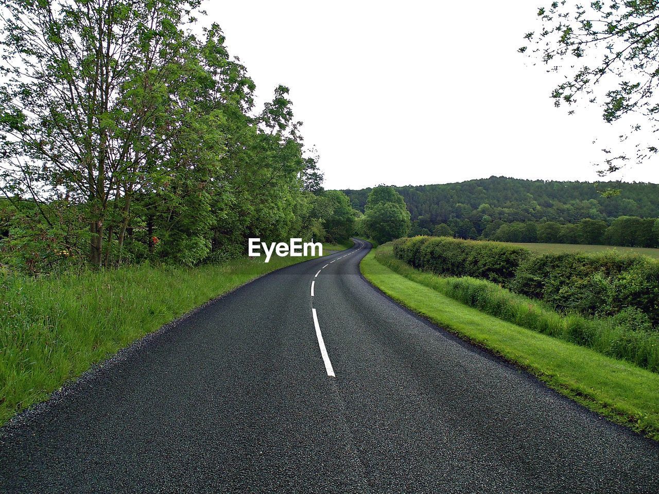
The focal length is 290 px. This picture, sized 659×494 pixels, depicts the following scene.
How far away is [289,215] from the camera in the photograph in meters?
25.5

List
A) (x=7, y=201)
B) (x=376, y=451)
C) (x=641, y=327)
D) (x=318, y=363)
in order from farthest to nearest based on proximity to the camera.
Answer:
(x=7, y=201) > (x=641, y=327) > (x=318, y=363) > (x=376, y=451)

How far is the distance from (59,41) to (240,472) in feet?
37.7

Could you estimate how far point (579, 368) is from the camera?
17.2 ft

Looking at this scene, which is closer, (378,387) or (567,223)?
(378,387)

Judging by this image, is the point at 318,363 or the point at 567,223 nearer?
the point at 318,363

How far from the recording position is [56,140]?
8305 mm

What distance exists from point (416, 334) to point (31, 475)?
264 inches

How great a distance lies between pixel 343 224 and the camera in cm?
7056

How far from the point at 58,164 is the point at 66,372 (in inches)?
284

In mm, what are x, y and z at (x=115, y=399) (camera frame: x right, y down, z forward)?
(-2787, 1984, 3818)

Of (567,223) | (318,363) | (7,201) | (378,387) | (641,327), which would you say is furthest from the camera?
(567,223)

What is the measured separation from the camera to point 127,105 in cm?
902

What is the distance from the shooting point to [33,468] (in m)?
2.63

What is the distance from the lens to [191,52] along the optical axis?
390 inches

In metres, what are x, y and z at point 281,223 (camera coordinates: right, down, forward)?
(-4.45, -2.19, 27.45)

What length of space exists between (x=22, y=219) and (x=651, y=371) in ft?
49.4

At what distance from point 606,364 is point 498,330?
7.31 ft

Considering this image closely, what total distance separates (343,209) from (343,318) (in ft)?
204

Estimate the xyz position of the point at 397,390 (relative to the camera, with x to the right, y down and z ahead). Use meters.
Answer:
(1.02, 2.13, 4.37)

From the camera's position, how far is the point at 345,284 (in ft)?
52.2

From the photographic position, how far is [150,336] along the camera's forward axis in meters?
6.32

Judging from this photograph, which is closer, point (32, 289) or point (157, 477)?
point (157, 477)
